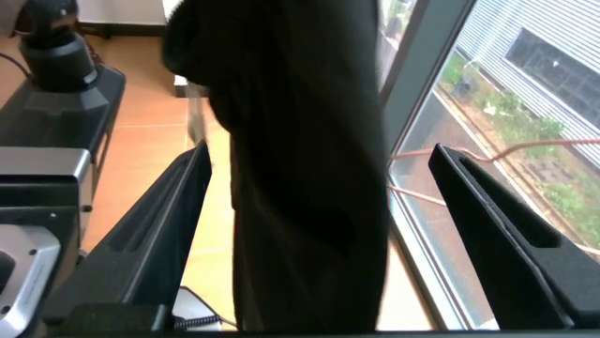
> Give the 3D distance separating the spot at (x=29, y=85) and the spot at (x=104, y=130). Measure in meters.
0.143m
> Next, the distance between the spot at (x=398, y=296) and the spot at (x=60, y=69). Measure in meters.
1.241m
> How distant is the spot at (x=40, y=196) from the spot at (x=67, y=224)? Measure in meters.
0.050m
